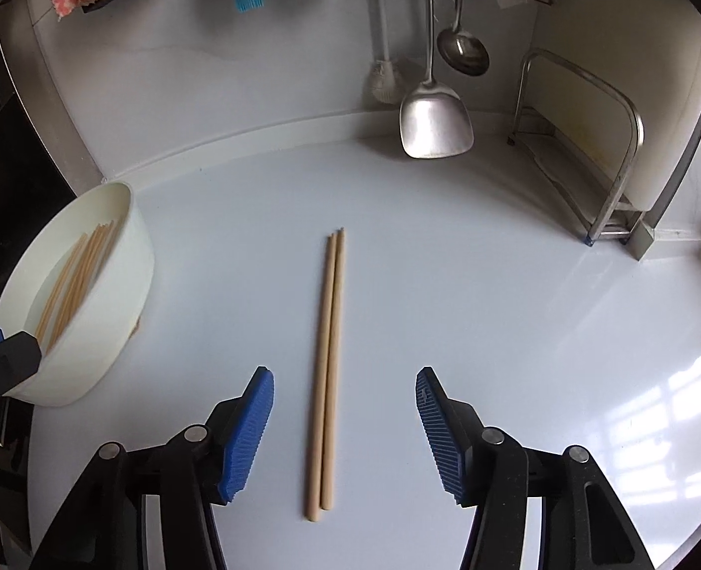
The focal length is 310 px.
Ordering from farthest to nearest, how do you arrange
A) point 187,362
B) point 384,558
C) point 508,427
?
point 187,362, point 508,427, point 384,558

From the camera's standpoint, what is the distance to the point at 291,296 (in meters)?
0.251

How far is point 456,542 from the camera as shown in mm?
130

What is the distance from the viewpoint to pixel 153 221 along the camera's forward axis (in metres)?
0.345

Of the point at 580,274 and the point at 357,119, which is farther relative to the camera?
the point at 357,119

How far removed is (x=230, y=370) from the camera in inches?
8.47

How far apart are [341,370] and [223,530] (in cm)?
14.5

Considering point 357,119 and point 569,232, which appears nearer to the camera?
point 569,232

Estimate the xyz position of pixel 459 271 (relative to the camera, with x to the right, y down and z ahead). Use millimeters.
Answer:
(93, -13, 253)

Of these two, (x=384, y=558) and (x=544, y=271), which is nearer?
(x=384, y=558)

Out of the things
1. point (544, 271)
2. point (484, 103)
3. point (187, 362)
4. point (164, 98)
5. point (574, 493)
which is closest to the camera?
point (574, 493)

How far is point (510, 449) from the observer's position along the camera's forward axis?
0.215 ft

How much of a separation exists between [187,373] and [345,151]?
32.3 centimetres

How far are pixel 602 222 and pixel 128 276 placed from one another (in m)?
0.456

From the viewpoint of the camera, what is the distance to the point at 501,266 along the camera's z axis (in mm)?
252

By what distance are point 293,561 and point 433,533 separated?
90mm

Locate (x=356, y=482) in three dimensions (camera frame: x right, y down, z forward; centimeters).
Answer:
(0.4, 12.2, 16.2)

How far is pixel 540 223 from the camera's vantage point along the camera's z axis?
281 millimetres

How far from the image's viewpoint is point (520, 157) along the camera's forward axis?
36.0cm

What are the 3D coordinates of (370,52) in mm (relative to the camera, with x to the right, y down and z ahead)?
(27, -299, 310)

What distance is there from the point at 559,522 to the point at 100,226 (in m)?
0.499

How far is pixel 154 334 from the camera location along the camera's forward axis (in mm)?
240

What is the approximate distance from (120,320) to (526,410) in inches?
13.13
